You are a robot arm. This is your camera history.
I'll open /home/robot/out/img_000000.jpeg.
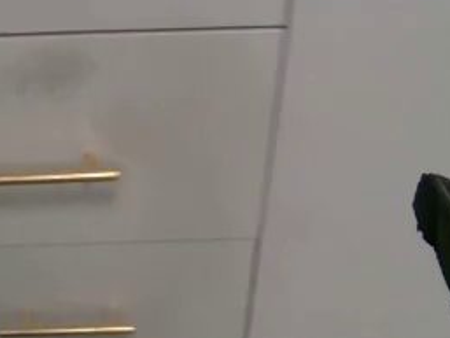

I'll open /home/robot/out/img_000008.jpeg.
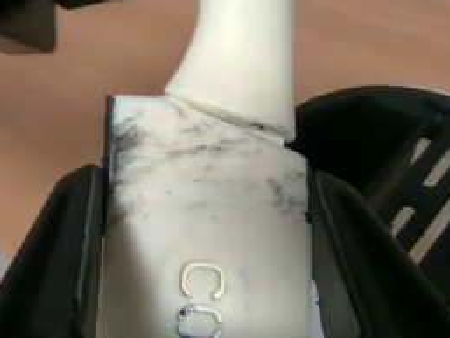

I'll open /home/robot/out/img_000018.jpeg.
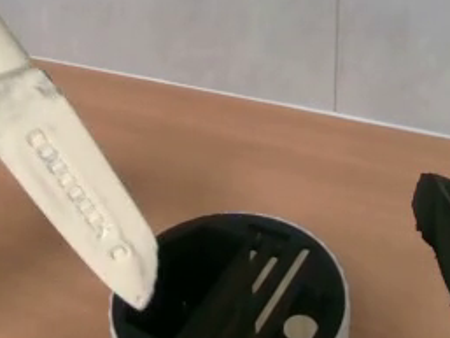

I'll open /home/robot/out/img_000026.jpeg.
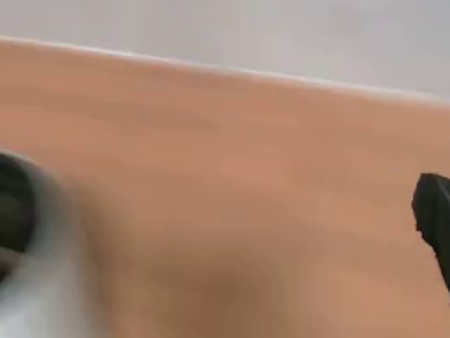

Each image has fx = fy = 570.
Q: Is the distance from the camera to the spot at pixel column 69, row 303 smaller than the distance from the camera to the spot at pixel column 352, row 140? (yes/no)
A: Yes.
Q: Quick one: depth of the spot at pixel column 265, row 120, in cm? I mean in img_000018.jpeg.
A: 82.4
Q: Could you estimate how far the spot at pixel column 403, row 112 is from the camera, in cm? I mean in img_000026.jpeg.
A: 68.1
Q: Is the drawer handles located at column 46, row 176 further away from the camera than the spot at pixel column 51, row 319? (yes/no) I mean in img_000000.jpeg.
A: No.
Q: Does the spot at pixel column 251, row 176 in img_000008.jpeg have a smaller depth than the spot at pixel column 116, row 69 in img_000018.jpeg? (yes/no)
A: Yes.
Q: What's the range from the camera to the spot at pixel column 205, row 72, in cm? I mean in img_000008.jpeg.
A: 16.1
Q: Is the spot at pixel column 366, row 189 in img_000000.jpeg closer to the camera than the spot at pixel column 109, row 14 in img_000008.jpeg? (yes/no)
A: Yes.
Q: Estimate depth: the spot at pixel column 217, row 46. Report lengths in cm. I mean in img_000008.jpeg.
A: 16.2
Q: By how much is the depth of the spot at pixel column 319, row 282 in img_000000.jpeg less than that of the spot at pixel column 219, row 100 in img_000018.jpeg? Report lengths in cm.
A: 22.2
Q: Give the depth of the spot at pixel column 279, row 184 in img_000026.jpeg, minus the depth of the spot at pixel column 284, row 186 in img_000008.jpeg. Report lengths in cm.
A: 44.3
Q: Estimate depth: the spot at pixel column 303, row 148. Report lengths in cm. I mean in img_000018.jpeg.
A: 76.1
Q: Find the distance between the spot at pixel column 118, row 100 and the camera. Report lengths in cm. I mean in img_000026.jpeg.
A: 70.8
